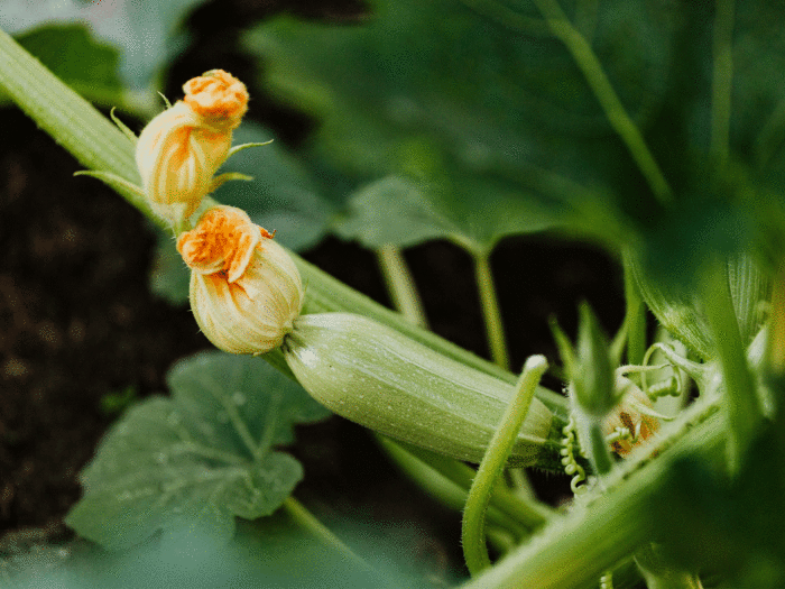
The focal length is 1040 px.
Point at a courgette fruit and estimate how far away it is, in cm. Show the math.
Pixel: (408, 387)
Endpoints: (285, 338), (556, 459)
Size in pixels = √((556 - 285)² + (459 - 338)²) = 297 px
Actual size ≈ 13.9 cm
Distance = focal length × actual size / size in pixels = 1040 × 13.9 / 297 = 48.7 cm
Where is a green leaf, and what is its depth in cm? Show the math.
Pixel: (196, 456)
Endpoints: (75, 530), (299, 388)
Size in pixels = √((299 - 75)² + (530 - 388)²) = 265 px
Actual size ≈ 15.8 cm
Distance = focal length × actual size / size in pixels = 1040 × 15.8 / 265 = 62.0 cm
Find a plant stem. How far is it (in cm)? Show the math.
Pixel: (497, 463)
Endpoints: (468, 567), (535, 356)
Size in pixels = √((535 - 468)² + (567 - 356)²) = 221 px
Actual size ≈ 9.8 cm
Distance = focal length × actual size / size in pixels = 1040 × 9.8 / 221 = 46.1 cm
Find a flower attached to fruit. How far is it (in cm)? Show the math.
Pixel: (190, 144)
Endpoints: (155, 211), (227, 73)
Size in pixels = √((227 - 155)² + (211 - 73)²) = 156 px
Actual size ≈ 6.8 cm
Distance = focal length × actual size / size in pixels = 1040 × 6.8 / 156 = 45.3 cm
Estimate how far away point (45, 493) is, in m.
0.68
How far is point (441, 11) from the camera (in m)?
0.49
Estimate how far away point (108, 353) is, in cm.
74.9
